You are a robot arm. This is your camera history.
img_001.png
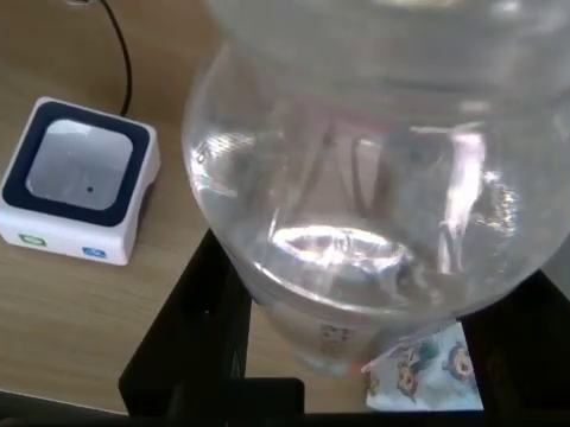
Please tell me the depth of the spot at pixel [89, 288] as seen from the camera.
Estimated at 35.2 cm.
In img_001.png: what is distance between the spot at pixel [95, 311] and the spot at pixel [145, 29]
That's roughly 32.3 cm.
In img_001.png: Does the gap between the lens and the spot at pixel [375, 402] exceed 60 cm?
no
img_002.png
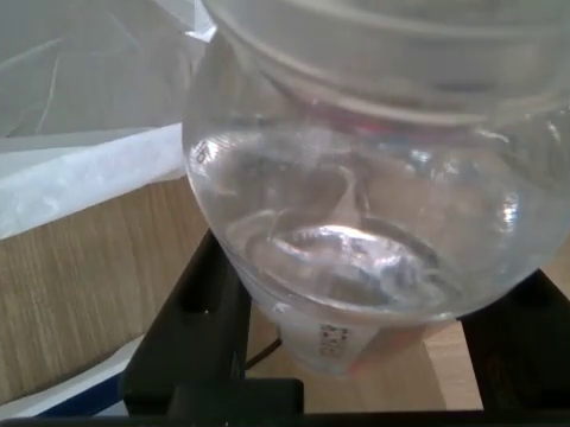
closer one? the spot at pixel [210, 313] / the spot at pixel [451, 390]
The nearer one is the spot at pixel [210, 313].
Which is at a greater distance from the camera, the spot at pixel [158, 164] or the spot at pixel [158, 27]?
The spot at pixel [158, 27] lies farther out.
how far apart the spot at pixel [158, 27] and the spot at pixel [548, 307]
approx 33.6 cm
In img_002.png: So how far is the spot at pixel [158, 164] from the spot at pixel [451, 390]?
Roughly 36.2 cm in a straight line.
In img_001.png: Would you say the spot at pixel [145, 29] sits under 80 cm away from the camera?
yes
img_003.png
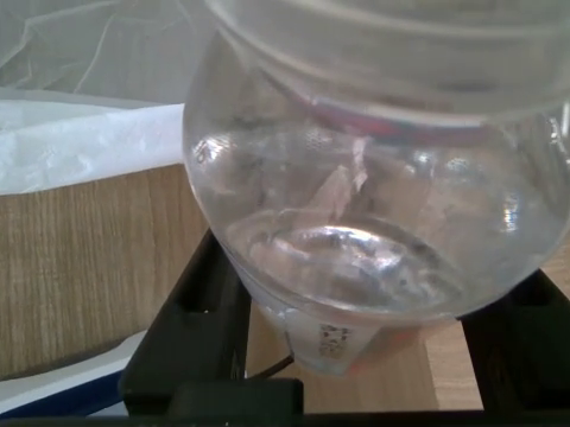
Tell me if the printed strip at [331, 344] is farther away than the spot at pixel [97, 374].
no
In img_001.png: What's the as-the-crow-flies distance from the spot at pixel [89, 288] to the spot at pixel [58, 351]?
It's about 5.4 cm.
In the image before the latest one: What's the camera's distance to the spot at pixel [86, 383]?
17.4 cm.
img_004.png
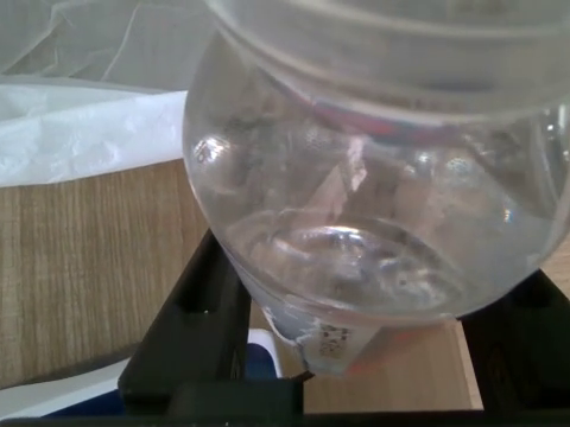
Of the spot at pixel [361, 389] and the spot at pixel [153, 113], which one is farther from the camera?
That would be the spot at pixel [361, 389].
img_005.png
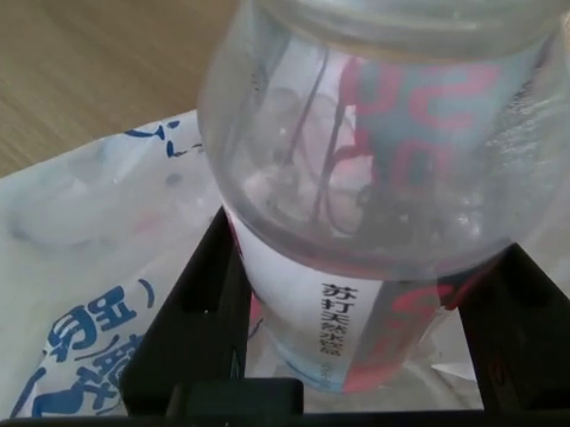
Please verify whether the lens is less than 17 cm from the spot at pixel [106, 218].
yes
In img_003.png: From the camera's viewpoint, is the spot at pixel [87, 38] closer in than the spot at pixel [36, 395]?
no
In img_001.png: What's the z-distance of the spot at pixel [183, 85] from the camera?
The camera is 45.2 cm from the spot at pixel [183, 85].
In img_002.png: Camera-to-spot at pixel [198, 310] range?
Its depth is about 8.7 cm.
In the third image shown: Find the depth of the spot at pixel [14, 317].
It's 18.9 cm away.
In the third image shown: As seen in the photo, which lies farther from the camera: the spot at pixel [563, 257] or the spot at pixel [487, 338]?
Farther: the spot at pixel [563, 257]
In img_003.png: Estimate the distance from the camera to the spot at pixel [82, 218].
Close to 21.8 cm.
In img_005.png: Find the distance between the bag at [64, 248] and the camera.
Approximately 11.7 cm.
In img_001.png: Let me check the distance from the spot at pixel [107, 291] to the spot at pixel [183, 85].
They're about 23.9 cm apart.
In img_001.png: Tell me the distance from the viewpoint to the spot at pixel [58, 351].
About 32.9 cm.
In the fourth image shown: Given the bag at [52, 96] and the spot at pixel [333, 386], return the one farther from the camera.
The more distant is the spot at pixel [333, 386].
